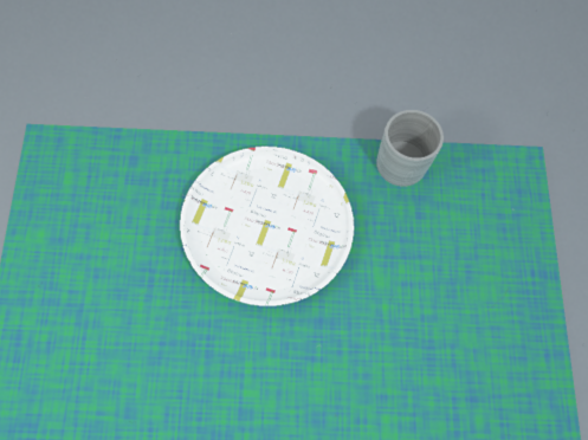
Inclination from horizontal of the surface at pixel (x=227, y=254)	0°
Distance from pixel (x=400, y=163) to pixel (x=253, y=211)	5.3 inches
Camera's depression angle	65°
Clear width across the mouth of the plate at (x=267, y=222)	5.6 inches
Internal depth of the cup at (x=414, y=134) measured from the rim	1.8 inches
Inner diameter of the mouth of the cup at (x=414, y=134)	1.8 inches
